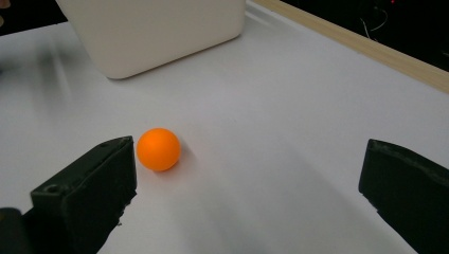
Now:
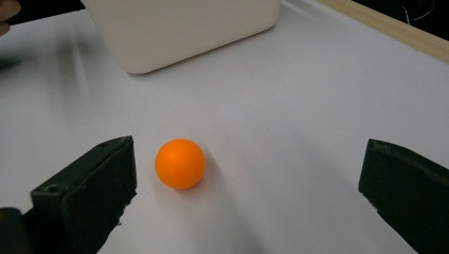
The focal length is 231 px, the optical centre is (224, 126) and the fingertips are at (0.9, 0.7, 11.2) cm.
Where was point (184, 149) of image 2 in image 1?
[161, 137]
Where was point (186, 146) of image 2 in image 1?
[163, 134]
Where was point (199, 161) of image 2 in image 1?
[175, 147]
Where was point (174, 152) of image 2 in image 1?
[152, 140]
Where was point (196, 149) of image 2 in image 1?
[172, 138]
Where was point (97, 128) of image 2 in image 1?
[82, 127]
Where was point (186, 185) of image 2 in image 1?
[164, 167]
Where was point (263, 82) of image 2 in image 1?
[231, 82]
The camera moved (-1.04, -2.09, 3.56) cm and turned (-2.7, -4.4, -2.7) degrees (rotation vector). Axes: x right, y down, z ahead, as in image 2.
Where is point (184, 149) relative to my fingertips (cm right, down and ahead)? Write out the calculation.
Same point in image 1: (161, 137)
Lens distortion: small
With the camera's turn undone = (161, 137) rotated by (2.7, 4.4, 2.7) degrees = (180, 123)
Parallax in y = 123 − 149 = -26 px
Pixels from centre = 123 − 126 = -3 px
Depth = (focal length × move down − pixels from centre × move ahead) ÷ parallax = (231 × (-2.09) − (-3) × 3.56) ÷ (-26) = (-482.79 − (-10.68)) ÷ (-26) = -472.11 ÷ (-26) = 18.2 cm
Right of the camera = (x − centre x) × depth ÷ focal length = (184 − 224) × 18.2 ÷ 231 = -3.2 cm
Down from the camera = (y − centre y) × depth ÷ focal length = (149 − 126) × 18.2 ÷ 231 = 1.8 cm
Offset = (right, down, depth) − fingertips = (-3.2, 1.8, 18.2) − (0.9, 0.7, 11.2) = (-4.1, 1.1, 7.0) cm
Would closing now pinch that exact spot? no
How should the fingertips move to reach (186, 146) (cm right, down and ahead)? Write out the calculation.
Same point in image 1: (163, 134)
Lens distortion: small
With the camera's turn undone = (163, 134) rotated by (2.7, 4.4, 2.7) degrees = (182, 121)
Parallax in y = 121 − 146 = -25 px
Pixels from centre = 121 − 126 = -5 px
Depth = (focal length × move down − pixels from centre × move ahead) ÷ parallax = (231 × (-2.09) − (-5) × 3.56) ÷ (-25) = (-482.79 − (-17.8)) ÷ (-25) = -464.99 ÷ (-25) = 18.6 cm
Right of the camera = (x − centre x) × depth ÷ focal length = (186 − 224) × 18.6 ÷ 231 = -3.1 cm
Down from the camera = (y − centre y) × depth ÷ focal length = (146 − 126) × 18.6 ÷ 231 = 1.6 cm
Offset = (right, down, depth) − fingertips = (-3.1, 1.6, 18.6) − (0.9, 0.7, 11.2) = (-4.0, 0.9, 7.4) cm
Would closing now pinch that exact spot? no
